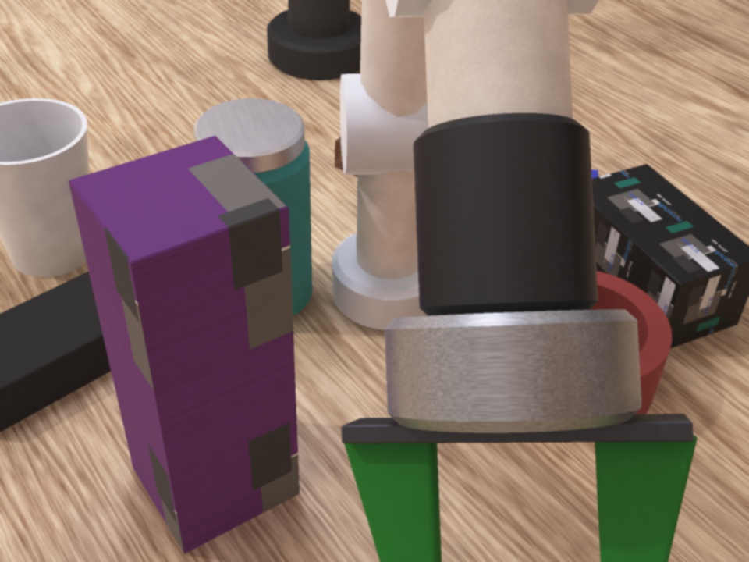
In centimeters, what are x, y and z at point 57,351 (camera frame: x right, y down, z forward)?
(-19.2, 4.3, 55.6)

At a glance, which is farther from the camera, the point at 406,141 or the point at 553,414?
the point at 406,141

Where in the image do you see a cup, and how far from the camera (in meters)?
(41, 184), 0.599 meters

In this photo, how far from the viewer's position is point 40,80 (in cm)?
87.6

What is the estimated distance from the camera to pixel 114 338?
0.440 meters

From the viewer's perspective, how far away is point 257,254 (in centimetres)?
39.5

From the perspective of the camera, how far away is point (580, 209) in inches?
10.91

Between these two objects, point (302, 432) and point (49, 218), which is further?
point (49, 218)

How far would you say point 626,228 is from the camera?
2.035ft

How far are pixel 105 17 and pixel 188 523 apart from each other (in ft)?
2.234

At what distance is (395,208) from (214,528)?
0.725ft

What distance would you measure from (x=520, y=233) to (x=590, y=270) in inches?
1.11

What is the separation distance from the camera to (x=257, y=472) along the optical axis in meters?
0.485

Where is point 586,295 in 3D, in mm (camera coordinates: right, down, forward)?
(64, 4, 277)

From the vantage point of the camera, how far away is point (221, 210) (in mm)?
387

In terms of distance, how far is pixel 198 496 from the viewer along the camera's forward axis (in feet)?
1.533

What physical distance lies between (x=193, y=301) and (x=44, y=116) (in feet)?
1.077

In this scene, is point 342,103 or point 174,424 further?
point 342,103
